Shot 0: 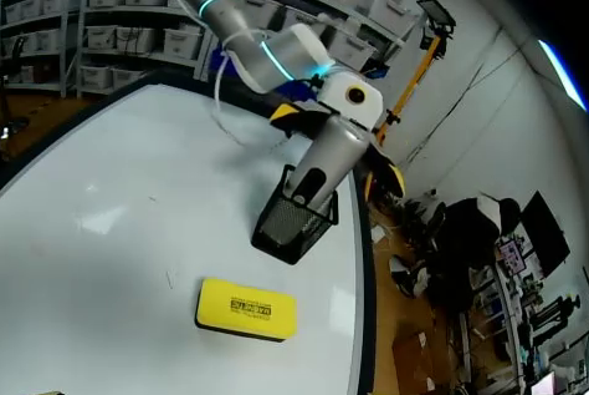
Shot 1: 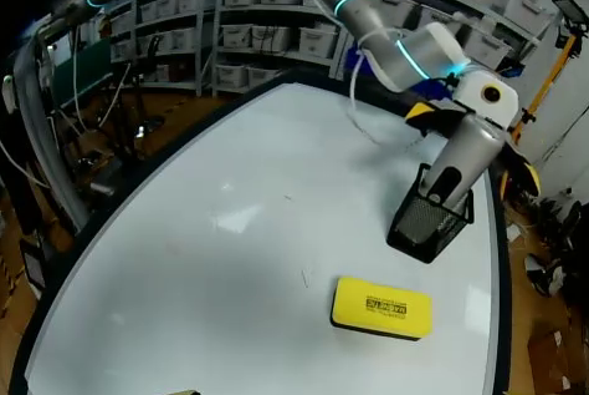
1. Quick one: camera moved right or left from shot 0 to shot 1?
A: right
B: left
B
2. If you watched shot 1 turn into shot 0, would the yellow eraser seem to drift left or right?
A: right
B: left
B
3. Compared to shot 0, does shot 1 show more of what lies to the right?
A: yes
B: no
B
